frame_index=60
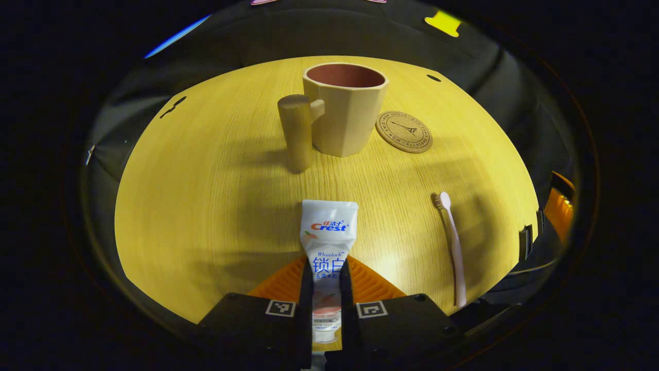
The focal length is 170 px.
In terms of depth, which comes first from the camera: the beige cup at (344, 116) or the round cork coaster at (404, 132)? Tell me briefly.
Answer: The beige cup, by the look of it.
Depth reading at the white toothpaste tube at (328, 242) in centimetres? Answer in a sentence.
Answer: The depth is 12.9 centimeters.
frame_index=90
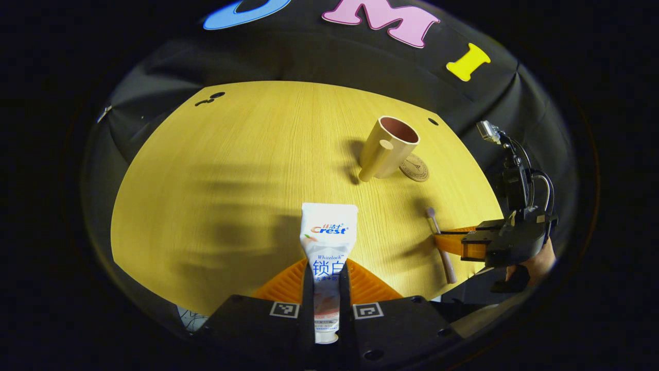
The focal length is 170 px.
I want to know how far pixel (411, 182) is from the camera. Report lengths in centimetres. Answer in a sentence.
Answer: It's roughly 31.5 centimeters from the lens.
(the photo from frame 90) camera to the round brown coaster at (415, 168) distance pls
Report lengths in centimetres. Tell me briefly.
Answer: Approximately 34.0 centimeters.
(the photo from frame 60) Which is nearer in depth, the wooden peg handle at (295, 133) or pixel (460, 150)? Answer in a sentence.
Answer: The nearer one is the wooden peg handle at (295, 133).
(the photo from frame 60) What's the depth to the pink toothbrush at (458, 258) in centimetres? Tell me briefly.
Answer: 13.7 centimeters.
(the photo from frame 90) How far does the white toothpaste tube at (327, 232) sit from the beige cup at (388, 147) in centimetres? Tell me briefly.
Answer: ~14.6 centimeters
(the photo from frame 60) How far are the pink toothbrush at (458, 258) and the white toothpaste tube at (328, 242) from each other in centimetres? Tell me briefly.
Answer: approx 16.5 centimeters
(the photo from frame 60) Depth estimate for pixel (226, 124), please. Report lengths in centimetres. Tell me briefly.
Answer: Close to 21.9 centimeters.
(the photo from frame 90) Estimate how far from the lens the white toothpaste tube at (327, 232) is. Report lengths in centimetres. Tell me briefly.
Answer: Approximately 13.3 centimeters.
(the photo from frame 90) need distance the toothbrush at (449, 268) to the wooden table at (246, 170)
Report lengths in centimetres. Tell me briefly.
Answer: 42.4 centimeters or so.
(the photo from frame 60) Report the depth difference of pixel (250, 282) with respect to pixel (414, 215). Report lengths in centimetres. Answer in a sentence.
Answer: I'd say -3.4 centimeters.
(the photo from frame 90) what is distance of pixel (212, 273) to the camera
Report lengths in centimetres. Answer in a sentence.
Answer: Pixel (212, 273) sits about 15.3 centimeters away.
